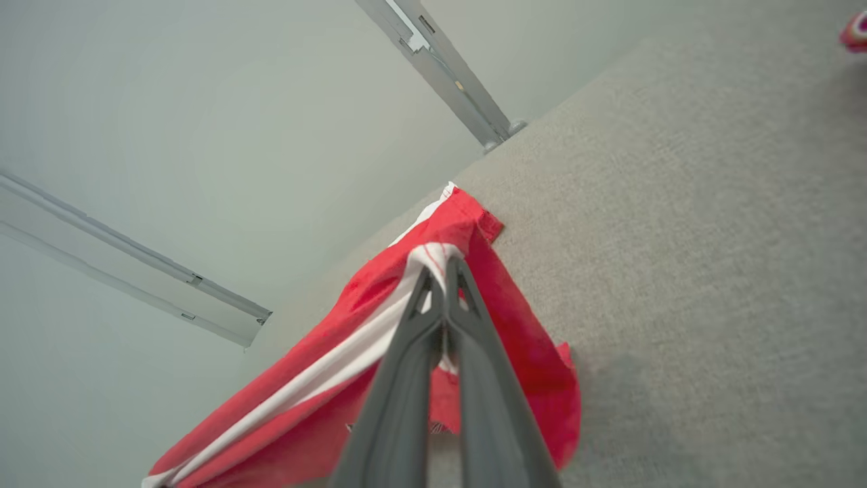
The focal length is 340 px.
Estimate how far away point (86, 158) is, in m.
0.707
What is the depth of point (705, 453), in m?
0.126
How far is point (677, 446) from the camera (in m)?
0.133
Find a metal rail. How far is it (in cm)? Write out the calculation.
Location: (440, 68)
Opposite edges: (423, 77), (455, 49)
Size in the image = √((455 − 423)² + (77 − 49)²) = 43 px
Actual size ≈ 7.5 cm
Depth = focal length × actual size ÷ size in the image = 340 × 7.5 ÷ 43 = 59.3 cm
